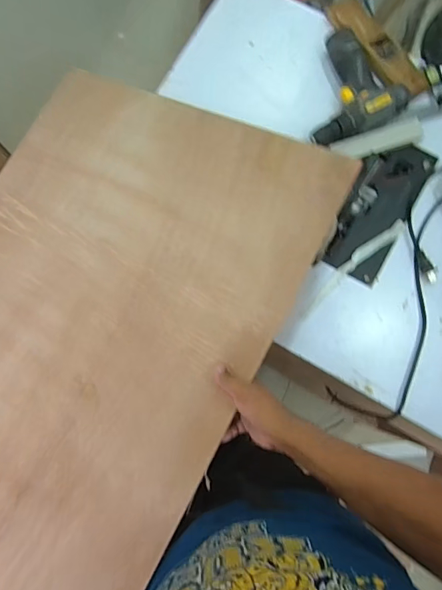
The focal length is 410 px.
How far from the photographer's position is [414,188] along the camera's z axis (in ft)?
2.456

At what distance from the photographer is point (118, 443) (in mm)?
597

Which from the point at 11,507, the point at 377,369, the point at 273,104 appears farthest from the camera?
the point at 273,104

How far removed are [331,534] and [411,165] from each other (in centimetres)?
63.3

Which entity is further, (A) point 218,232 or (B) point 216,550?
(A) point 218,232

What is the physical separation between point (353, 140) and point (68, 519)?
2.545 ft

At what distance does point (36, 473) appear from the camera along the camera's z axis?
60.6cm

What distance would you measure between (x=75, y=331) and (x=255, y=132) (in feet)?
1.459

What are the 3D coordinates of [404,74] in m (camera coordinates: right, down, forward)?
(0.327, -0.394, 0.745)

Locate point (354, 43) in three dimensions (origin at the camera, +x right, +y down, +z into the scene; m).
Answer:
(0.237, -0.447, 0.741)

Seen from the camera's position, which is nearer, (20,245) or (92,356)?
(92,356)

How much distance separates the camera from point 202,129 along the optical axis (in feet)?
2.335

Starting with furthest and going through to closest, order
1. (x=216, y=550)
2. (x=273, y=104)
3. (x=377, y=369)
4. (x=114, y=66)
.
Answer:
1. (x=114, y=66)
2. (x=273, y=104)
3. (x=377, y=369)
4. (x=216, y=550)

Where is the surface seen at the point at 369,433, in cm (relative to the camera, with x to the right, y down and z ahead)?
(56.1, 52.6, 155.3)

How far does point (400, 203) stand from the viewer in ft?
2.424

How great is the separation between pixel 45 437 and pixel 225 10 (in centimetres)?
84.0

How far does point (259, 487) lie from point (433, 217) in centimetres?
54.5

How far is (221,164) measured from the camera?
690 mm

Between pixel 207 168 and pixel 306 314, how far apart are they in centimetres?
30.1

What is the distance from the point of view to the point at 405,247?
722mm

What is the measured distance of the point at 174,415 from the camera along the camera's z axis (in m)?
0.592

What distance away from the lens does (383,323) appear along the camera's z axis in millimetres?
708

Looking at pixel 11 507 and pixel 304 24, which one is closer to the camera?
pixel 11 507
